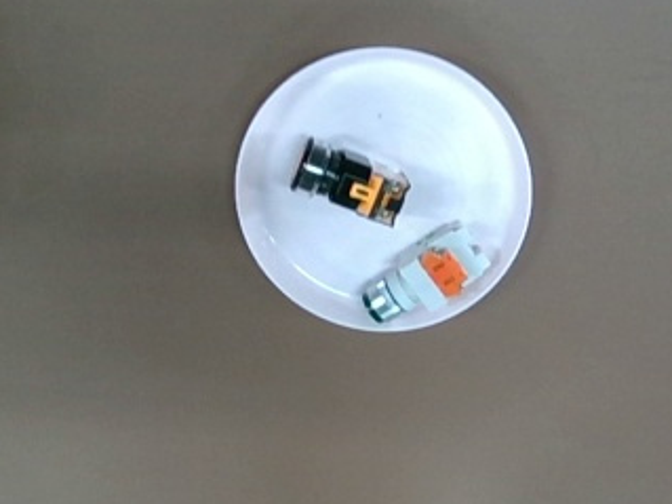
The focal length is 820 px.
depth at the surface at <342, 230> (cm) = 53.2
camera range to the surface at <390, 422> (cm) = 59.1
estimated depth of the surface at <327, 336> (cm) = 56.9
depth to the surface at <258, 72> (cm) = 50.4
the surface at <272, 420> depth from viewpoint (cm) = 59.9
the surface at <165, 270> z-depth (cm) = 56.1
distance from the surface at <258, 72> to the surface at <272, 420> (cm) = 25.1
